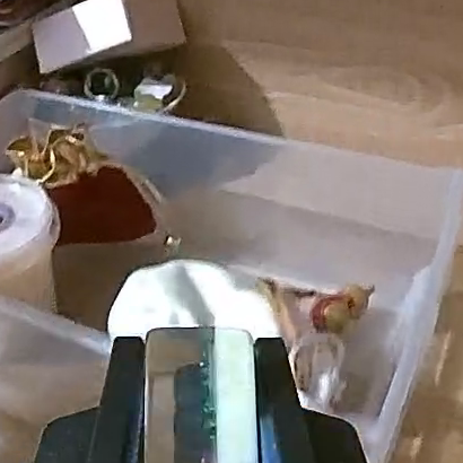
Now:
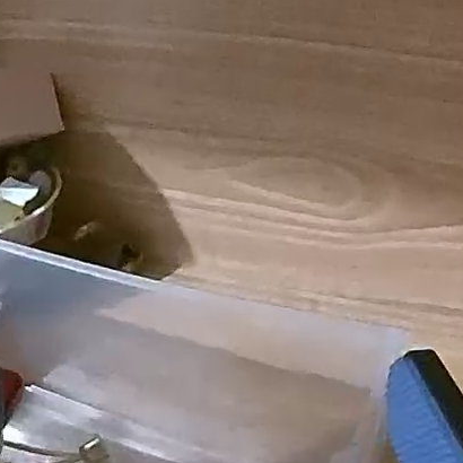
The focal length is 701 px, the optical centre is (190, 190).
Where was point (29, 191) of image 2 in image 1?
[165, 88]
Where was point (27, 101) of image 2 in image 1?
[163, 17]
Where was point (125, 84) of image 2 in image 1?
[238, 6]
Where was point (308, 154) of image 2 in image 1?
[382, 63]
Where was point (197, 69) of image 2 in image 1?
out of view
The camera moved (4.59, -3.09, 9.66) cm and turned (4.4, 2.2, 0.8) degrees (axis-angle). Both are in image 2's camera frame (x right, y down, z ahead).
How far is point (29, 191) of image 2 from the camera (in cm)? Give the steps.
In image 1: (165, 88)
Lens distortion: small
With the camera's turn undone = (165, 88) rotated by (-4.4, -2.2, -0.8) degrees = (137, 143)
Disparity in x = 137 - 29 = 108 px
Pixels from centre = 137 - 190 = -53 px
Depth = (focal length * move right - pixels from centre * move ahead) / disparity = (701 * 4.59 - (-53) * 9.66) / 108 = (3217.59 - (-511.98)) / 108 = 3729.57 / 108 = 34.5 cm
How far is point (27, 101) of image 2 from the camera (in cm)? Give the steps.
In image 1: (163, 17)
Lens distortion: small
With the camera's turn undone = (163, 17) rotated by (-4.4, -2.2, -0.8) degrees = (135, 73)
Disparity in x = 135 - 27 = 108 px
Pixels from centre = 135 - 190 = -55 px
Depth = (focal length * move right - pixels from centre * move ahead) / disparity = (701 * 4.59 - (-55) * 9.66) / 108 = (3217.59 - (-531.3)) / 108 = 3748.89 / 108 = 34.7 cm
